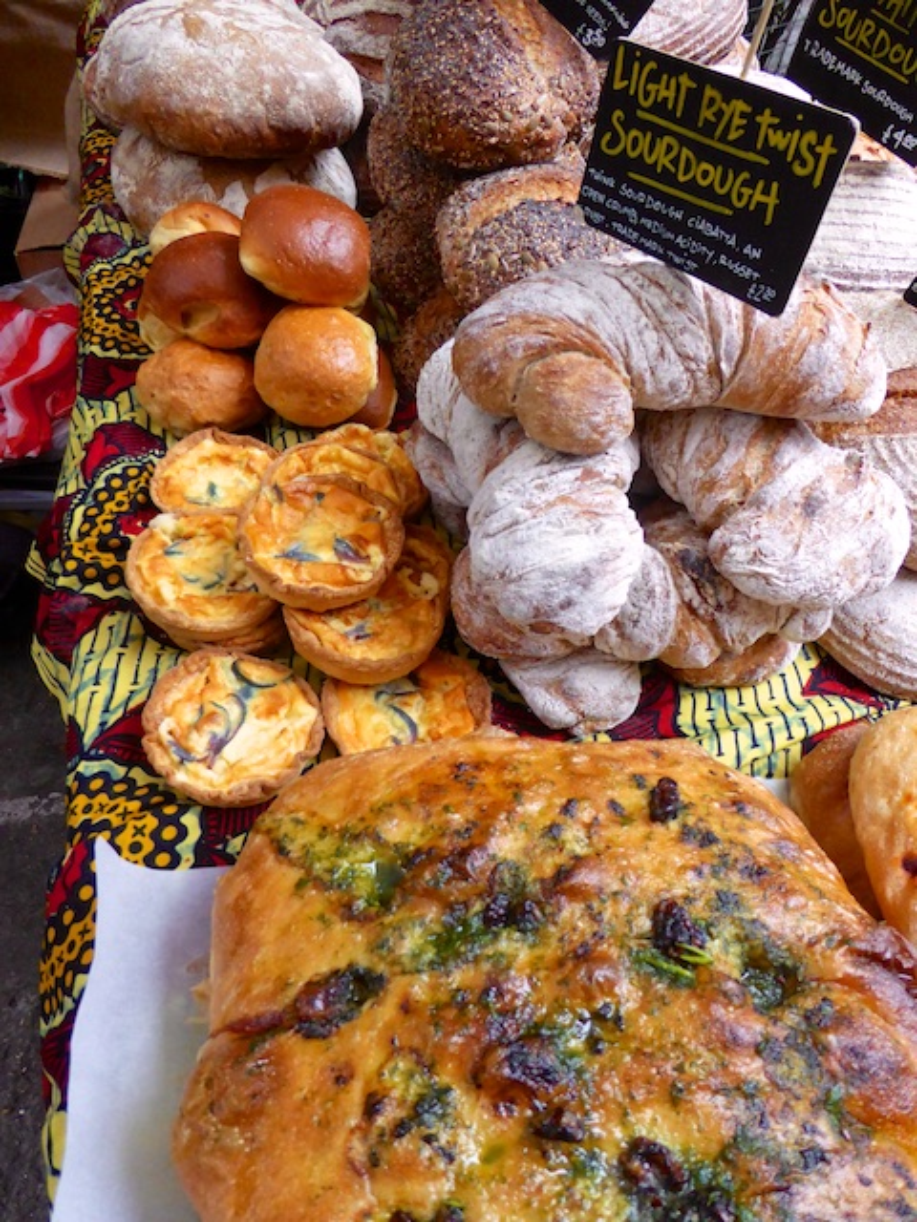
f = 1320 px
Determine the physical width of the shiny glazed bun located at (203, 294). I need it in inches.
3.9 inches.

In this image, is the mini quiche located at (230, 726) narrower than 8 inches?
Yes.

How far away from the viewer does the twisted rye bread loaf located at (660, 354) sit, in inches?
27.8 inches.

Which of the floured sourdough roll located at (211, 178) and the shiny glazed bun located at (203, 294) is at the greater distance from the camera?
The floured sourdough roll.

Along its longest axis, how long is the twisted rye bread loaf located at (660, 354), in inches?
8.9 inches.

